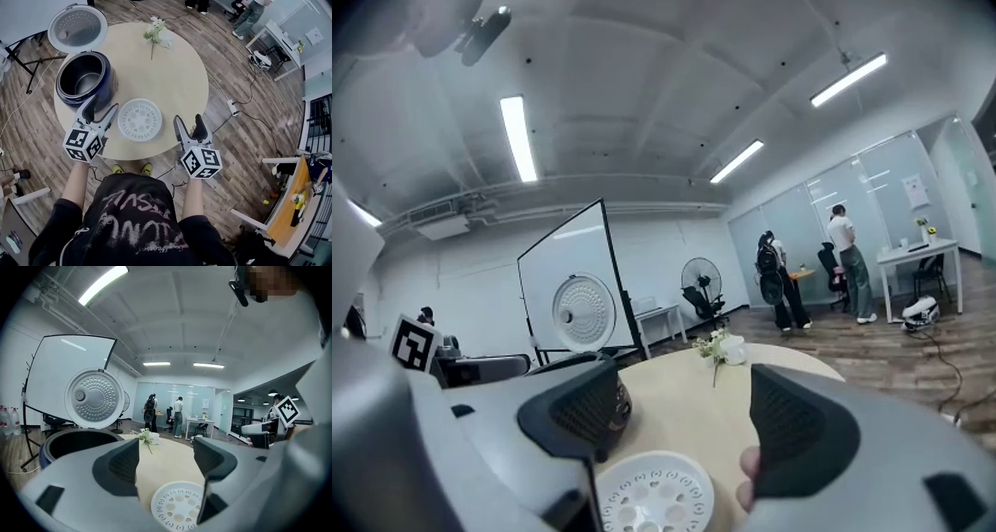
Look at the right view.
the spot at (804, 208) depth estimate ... 2783 mm.
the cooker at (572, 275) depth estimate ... 583 mm.
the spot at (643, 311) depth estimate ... 3046 mm.
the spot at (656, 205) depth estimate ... 3515 mm.
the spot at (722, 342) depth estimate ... 668 mm.
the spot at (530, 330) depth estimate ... 1455 mm.
